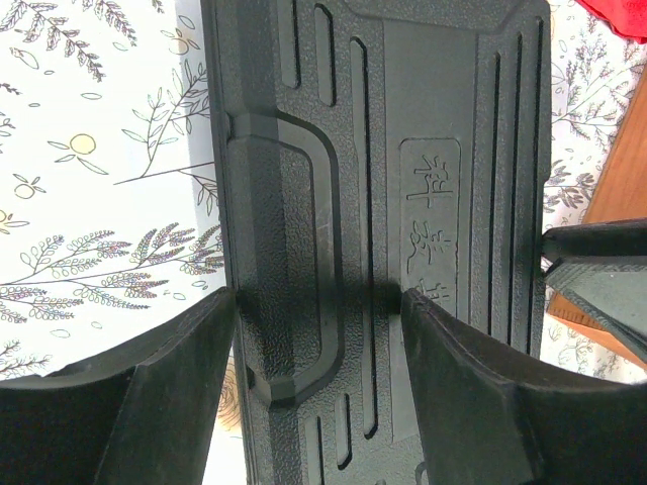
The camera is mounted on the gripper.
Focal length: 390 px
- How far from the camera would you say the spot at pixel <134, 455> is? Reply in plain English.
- The spot at pixel <134, 455> lies at roughly 7.1cm from the camera.
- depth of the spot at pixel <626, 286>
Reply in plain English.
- From the look of it, the spot at pixel <626, 286> is 14.9cm from the camera.
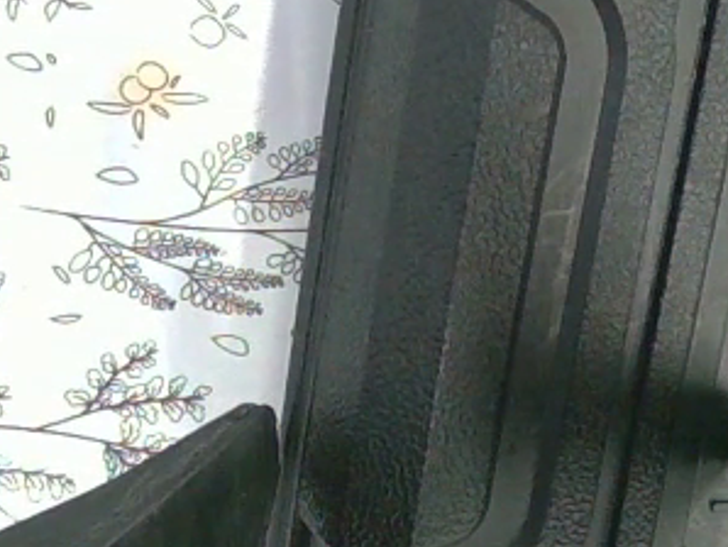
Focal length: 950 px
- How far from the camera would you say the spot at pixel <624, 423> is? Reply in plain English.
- The spot at pixel <624, 423> lies at roughly 13.5cm from the camera.
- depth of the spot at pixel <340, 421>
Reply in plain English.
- From the look of it, the spot at pixel <340, 421> is 13.0cm from the camera.
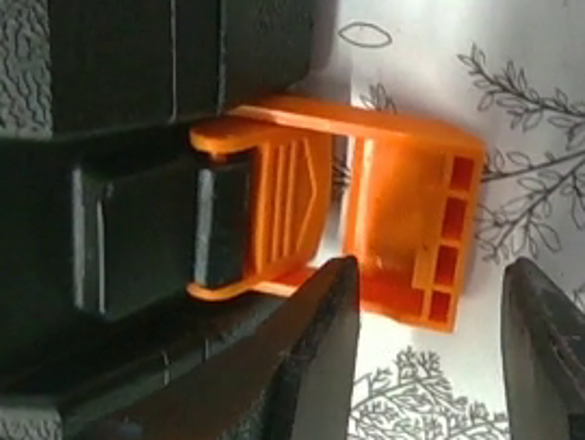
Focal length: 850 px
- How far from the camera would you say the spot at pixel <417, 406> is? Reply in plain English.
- The spot at pixel <417, 406> lies at roughly 17.3cm from the camera.
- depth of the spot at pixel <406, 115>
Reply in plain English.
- From the look of it, the spot at pixel <406, 115> is 15.3cm from the camera.
